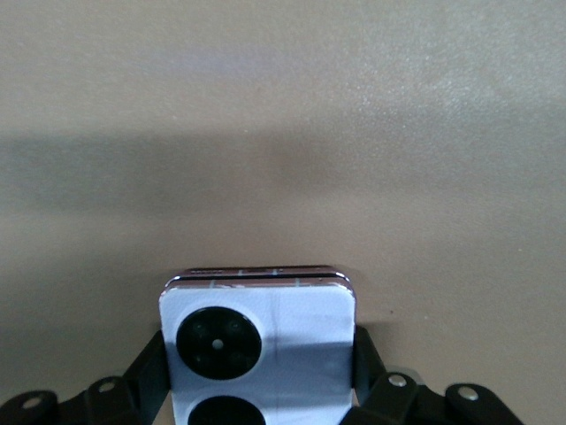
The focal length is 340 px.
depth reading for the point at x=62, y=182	13 cm
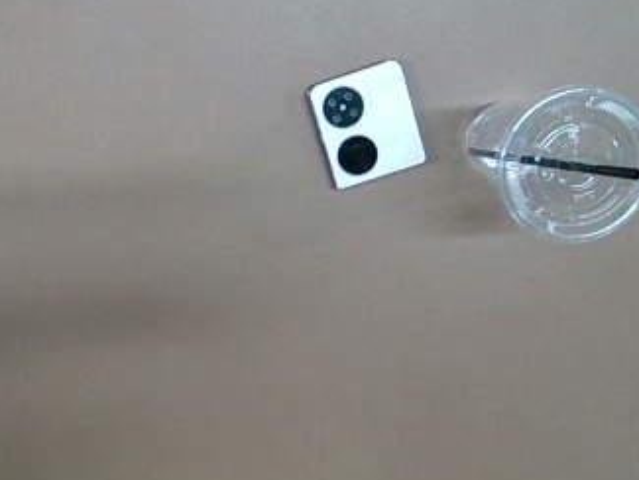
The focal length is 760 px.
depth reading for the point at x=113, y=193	61 cm
